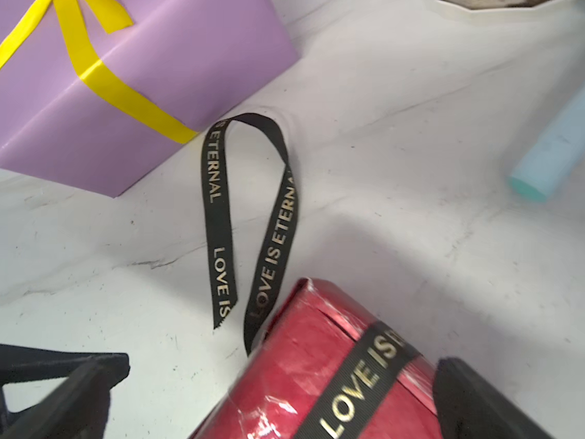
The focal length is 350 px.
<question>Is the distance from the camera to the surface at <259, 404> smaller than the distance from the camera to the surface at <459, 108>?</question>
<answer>Yes</answer>
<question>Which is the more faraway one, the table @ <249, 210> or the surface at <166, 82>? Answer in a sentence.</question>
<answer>The table @ <249, 210> lies farther out.</answer>
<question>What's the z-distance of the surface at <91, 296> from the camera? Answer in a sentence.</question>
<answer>I'd say 35.2 centimeters.</answer>
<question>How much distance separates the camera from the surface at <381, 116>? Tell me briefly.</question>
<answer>Maybe 29.0 centimeters.</answer>
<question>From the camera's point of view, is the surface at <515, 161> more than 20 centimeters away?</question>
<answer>Yes</answer>
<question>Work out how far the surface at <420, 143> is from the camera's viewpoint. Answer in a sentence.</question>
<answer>The camera is 27.8 centimeters from the surface at <420, 143>.</answer>
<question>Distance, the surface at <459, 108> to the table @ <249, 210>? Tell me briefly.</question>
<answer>approx 18.8 centimeters</answer>
